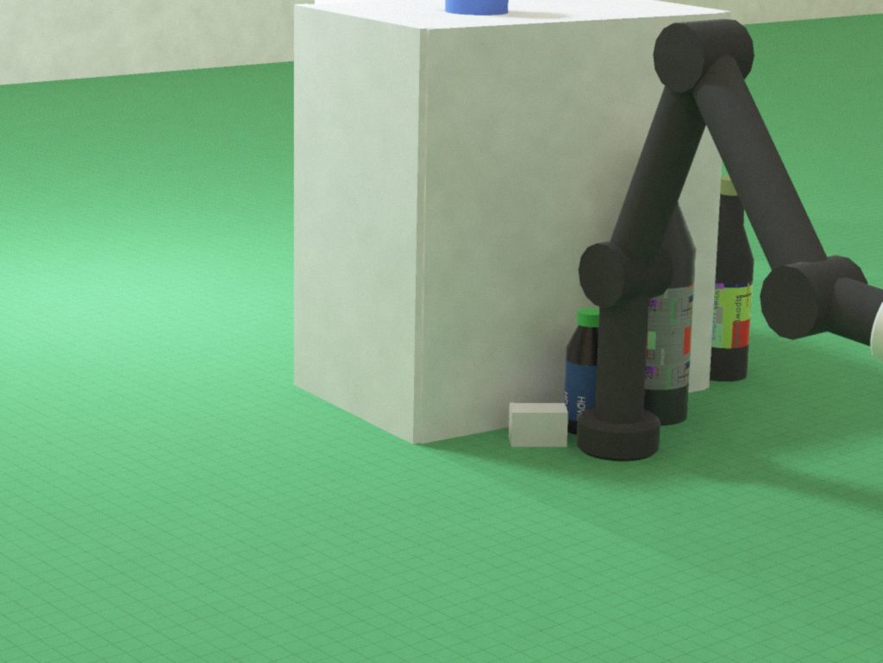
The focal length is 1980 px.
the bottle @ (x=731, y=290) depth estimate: 7 ft
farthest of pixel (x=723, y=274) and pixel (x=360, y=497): Pixel (x=723, y=274)
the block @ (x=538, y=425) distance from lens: 7 ft
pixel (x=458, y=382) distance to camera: 7 ft
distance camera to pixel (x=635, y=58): 7 ft
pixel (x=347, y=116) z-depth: 7 ft
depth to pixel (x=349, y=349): 7 ft
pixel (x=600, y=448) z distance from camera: 7 ft
